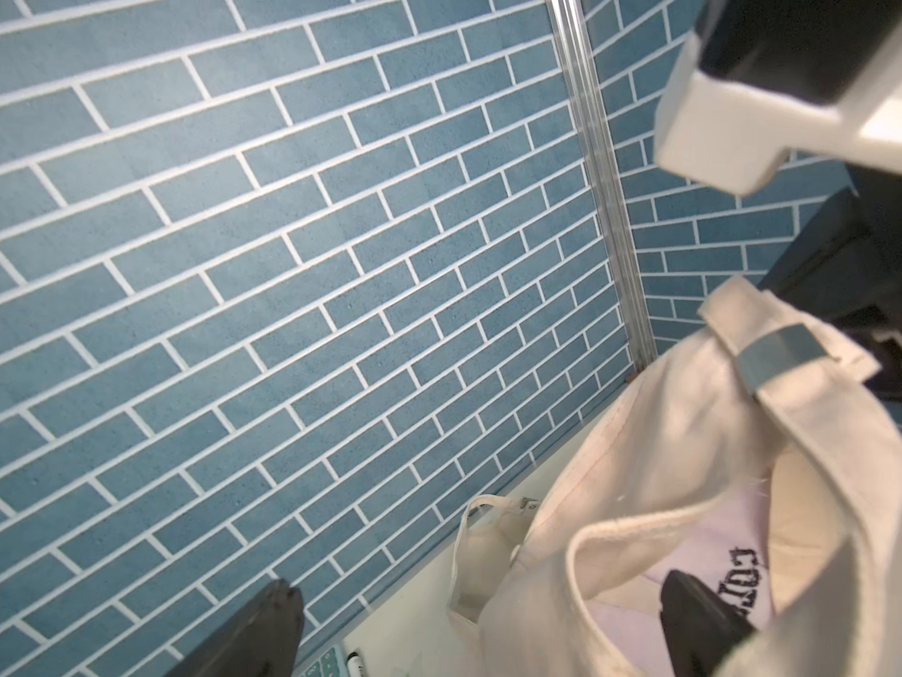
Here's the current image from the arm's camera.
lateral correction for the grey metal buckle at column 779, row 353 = right
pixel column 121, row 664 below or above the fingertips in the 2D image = below
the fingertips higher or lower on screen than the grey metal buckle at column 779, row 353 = lower
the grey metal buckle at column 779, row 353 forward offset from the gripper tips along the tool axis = 4cm
